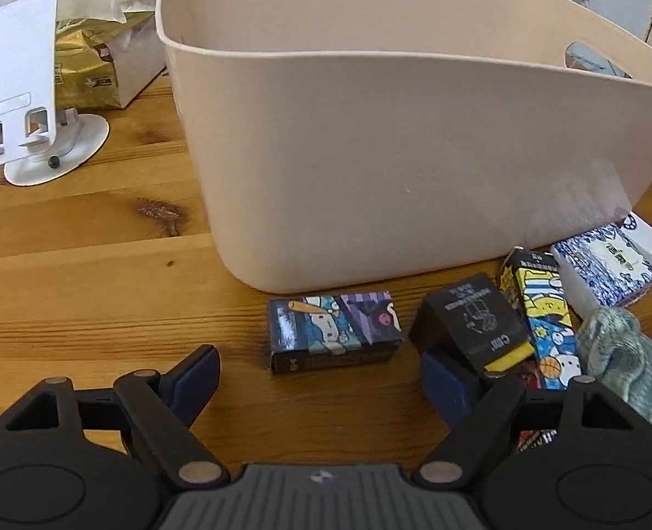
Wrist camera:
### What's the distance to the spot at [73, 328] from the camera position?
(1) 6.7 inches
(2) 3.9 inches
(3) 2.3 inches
(1) 6.7 inches

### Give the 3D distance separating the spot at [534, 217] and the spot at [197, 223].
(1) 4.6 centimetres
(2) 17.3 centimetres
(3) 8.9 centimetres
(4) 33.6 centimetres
(2) 17.3 centimetres

